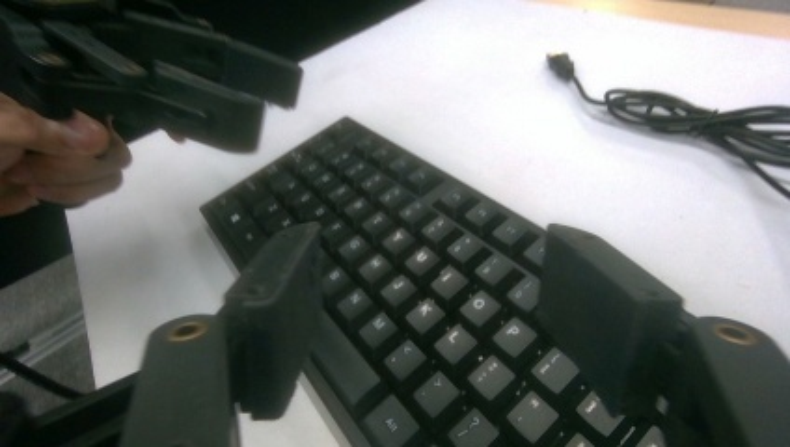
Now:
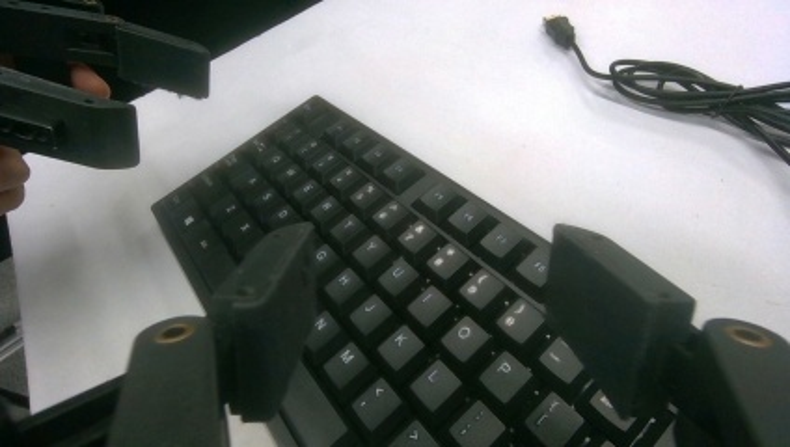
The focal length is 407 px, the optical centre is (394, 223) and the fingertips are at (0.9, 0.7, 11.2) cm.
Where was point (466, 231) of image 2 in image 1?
[480, 225]
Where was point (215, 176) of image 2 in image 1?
[257, 182]
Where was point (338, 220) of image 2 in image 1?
[368, 216]
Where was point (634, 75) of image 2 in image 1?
[625, 102]
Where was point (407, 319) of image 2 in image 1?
[430, 294]
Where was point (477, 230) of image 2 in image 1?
[490, 223]
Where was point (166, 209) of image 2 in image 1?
[214, 209]
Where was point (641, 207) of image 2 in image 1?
[632, 210]
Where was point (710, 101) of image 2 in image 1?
[691, 123]
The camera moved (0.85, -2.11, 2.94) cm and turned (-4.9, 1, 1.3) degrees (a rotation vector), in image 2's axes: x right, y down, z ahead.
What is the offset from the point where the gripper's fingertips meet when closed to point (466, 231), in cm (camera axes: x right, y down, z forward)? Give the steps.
Match in image 1: (480, 225)
Lens distortion: small
Corrected for the turn = (480, 225) rotated by (4.9, -1, -1.3) degrees = (473, 188)
Parallax in y = 188 - 231 = -43 px
Pixels from centre = 188 - 223 = -35 px
Depth = (focal length * move down - pixels from centre * move ahead) / parallax = (407 * (-2.11) - (-35) * 2.94) / (-43) = (-858.77 - (-102.9)) / (-43) = -755.87 / (-43) = 17.6 cm
Right of the camera = (x - centre x) * depth / focal length = (466 - 394) * 17.6 / 407 = 3.1 cm
Down from the camera = (y - centre y) * depth / focal length = (231 - 223) * 17.6 / 407 = 0.3 cm
From the fingertips = (right, down, depth) - fingertips = (3.1, 0.3, 17.6) - (0.9, 0.7, 11.2) = (2.2, -0.4, 6.4) cm
Would closing now pinch that exact spot? no
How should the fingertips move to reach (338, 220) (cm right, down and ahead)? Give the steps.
Match in image 1: (368, 216)
Lens distortion: small
Corrected for the turn = (368, 216) rotated by (4.9, -1, -1.3) degrees = (360, 182)
Parallax in y = 182 - 220 = -38 px
Pixels from centre = 182 - 223 = -41 px
Depth = (focal length * move down - pixels from centre * move ahead) / parallax = (407 * (-2.11) - (-41) * 2.94) / (-38) = (-858.77 - (-120.54)) / (-38) = -738.23 / (-38) = 19.4 cm
Right of the camera = (x - centre x) * depth / focal length = (338 - 394) * 19.4 / 407 = -2.7 cm
Down from the camera = (y - centre y) * depth / focal length = (220 - 223) * 19.4 / 407 = -0.1 cm
From the fingertips = (right, down, depth) - fingertips = (-2.7, -0.1, 19.4) - (0.9, 0.7, 11.2) = (-3.6, -0.8, 8.2) cm
Would closing now pinch that exact spot? no
